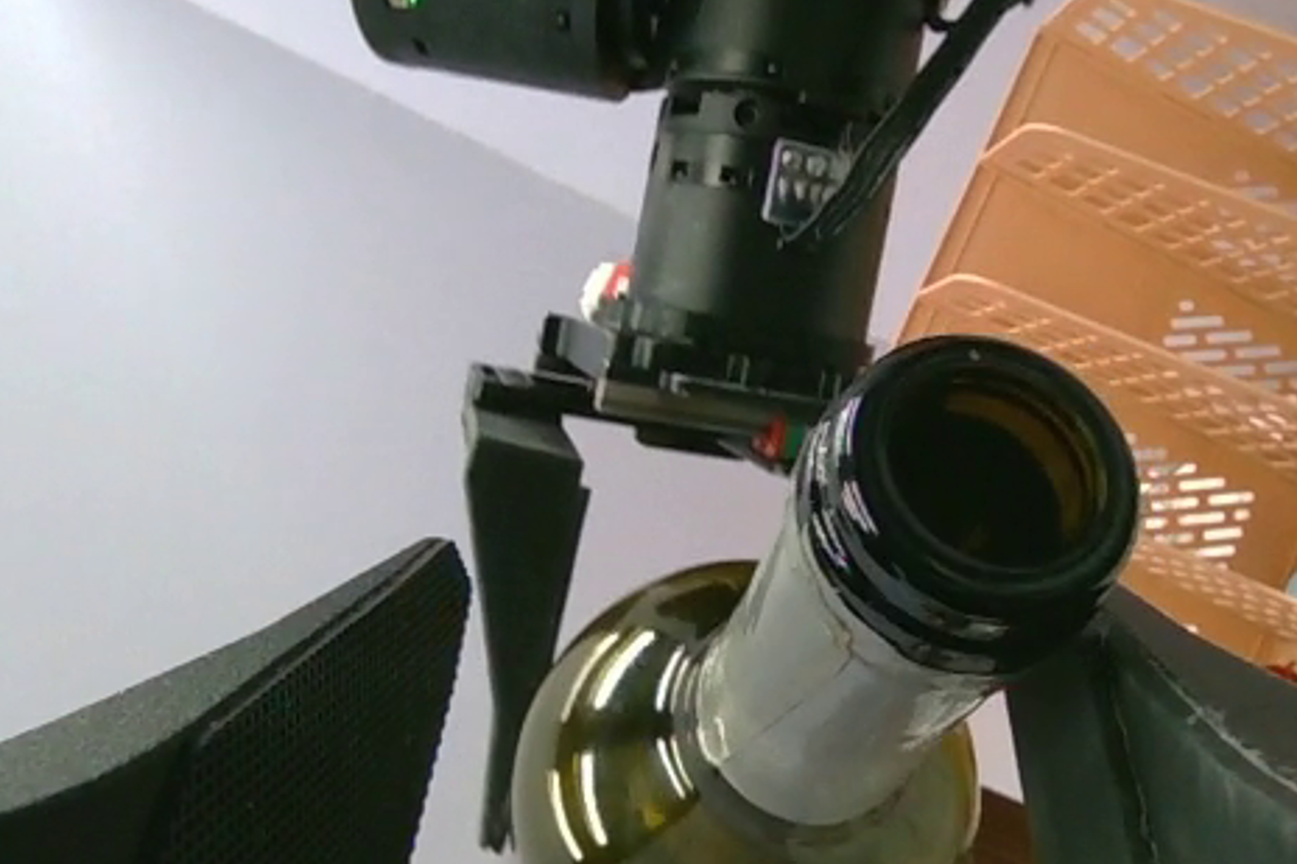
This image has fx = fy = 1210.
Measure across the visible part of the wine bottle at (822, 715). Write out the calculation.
True size: about 6.4 cm
Endpoints: (606, 610), (976, 790)
Size in the image = sqrt((976 - 606)^2 + (790 - 610)^2) = 411 px
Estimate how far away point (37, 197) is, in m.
0.750
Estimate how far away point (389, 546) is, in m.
0.733
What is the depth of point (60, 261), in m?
0.737
